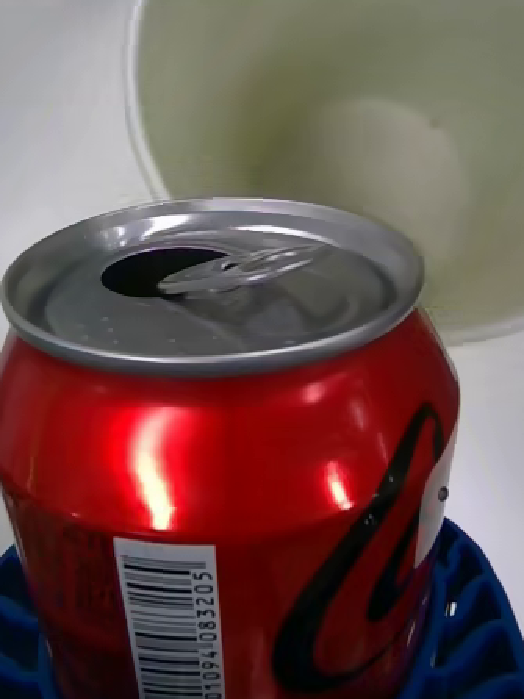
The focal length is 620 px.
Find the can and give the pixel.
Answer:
(222, 463)

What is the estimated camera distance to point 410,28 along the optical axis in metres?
0.345

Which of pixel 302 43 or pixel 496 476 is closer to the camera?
pixel 302 43

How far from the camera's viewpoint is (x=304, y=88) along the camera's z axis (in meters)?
0.382

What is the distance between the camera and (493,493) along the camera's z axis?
46.3 cm

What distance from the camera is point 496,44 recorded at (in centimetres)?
32.7

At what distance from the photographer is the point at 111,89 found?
1.575 feet

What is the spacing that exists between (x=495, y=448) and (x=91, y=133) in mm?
396

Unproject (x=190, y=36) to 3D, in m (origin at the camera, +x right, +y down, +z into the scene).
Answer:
(-0.032, -0.140, 0.264)

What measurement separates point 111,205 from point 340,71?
0.203 meters

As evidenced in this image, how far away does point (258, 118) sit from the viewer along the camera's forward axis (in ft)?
1.217

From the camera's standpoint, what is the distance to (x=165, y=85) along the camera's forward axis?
0.256m

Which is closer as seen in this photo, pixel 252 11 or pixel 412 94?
pixel 252 11

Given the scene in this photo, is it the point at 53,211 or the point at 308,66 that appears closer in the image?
the point at 308,66

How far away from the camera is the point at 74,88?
1.580ft

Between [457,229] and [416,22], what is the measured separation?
0.439 ft

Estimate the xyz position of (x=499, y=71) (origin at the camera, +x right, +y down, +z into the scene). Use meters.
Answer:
(0.133, -0.155, 0.338)

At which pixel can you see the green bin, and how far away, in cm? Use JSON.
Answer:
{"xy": [380, 43], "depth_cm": 36.0}

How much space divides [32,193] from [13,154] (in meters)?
0.038
